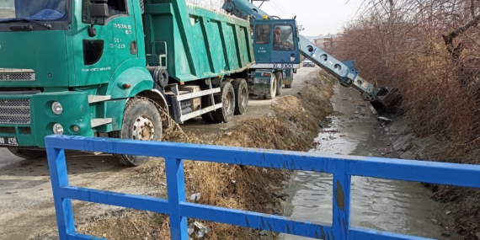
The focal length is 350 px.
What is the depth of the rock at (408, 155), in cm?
871.9
